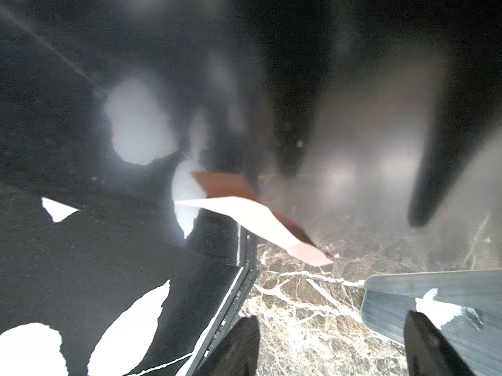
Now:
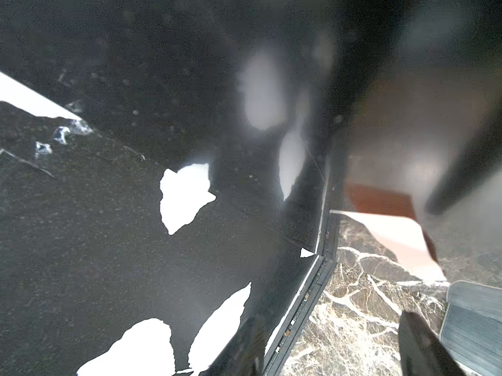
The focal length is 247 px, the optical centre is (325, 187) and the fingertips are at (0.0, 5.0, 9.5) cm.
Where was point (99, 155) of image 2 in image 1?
out of view
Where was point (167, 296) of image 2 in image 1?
[53, 295]
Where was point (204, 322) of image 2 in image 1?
[108, 326]
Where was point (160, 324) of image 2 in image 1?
[45, 329]
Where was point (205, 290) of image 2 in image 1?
[108, 287]
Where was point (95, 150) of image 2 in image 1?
out of view
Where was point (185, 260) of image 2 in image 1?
[78, 254]
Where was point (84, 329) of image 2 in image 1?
out of view
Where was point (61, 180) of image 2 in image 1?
out of view
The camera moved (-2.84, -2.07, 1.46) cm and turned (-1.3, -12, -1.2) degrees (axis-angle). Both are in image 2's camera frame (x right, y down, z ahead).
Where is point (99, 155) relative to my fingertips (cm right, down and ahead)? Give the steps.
Same point in image 1: out of view, so can't triangulate
Depth: about 15.3 cm
Right of the camera = (x - centre x) * depth / focal length = (99 - 325) * 15.3 / 247 = -14.0 cm
Down from the camera = (y - centre y) * depth / focal length = (155 - 187) * 15.3 / 247 = -2.0 cm
Offset = (right, down, depth) - fingertips = (-14.0, -2.0, 15.3) - (0.0, 5.0, 9.5) = (-14.0, -7.0, 5.8) cm
Between the fingers? no
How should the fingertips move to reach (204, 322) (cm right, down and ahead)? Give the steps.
Same point in image 1: (108, 326)
Lens distortion: small
With the camera's turn undone = (108, 326) rotated by (1.3, 12, 1.2) degrees = (186, 297)
Disparity in y = 297 - 322 = -25 px
Pixels from centre = 297 - 187 = 110 px
Depth = (focal length * move down - pixels from centre * move ahead) / disparity = (247 * (-2.07) - 110 * 1.46) / (-25) = (-511.29 - 160.6) / (-25) = -671.89 / (-25) = 26.9 cm
Right of the camera: about -13.2 cm
Down from the camera: about 13.8 cm
Offset = (right, down, depth) - fingertips = (-13.2, 13.8, 26.9) - (0.0, 5.0, 9.5) = (-13.2, 8.8, 17.4) cm
Between the fingers? no
